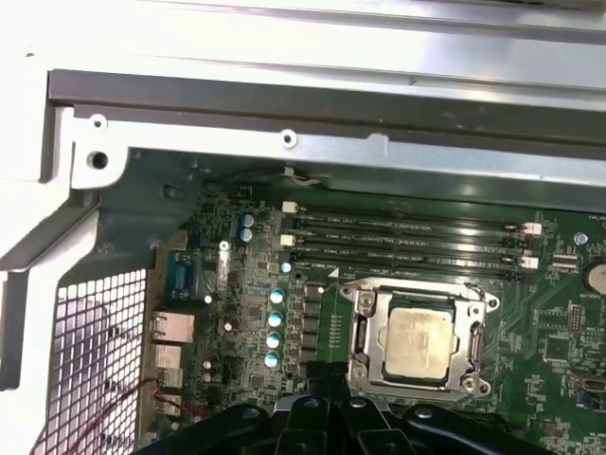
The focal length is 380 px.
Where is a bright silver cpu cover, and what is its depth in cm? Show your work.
Location: (365, 334)
Edges: (411, 399), (420, 280)
Apparent span = √((420 − 411)² + (399 − 280)²) = 119 px
Physical span ≈ 7.7 cm
Distance from the camera = focal length × physical span ÷ apparent span = 380 × 7.7 ÷ 119 = 24.6 cm
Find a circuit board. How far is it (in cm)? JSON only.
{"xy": [559, 313], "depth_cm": 24.0}
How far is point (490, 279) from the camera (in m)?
0.24
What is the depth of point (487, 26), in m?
0.26
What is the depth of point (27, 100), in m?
0.10
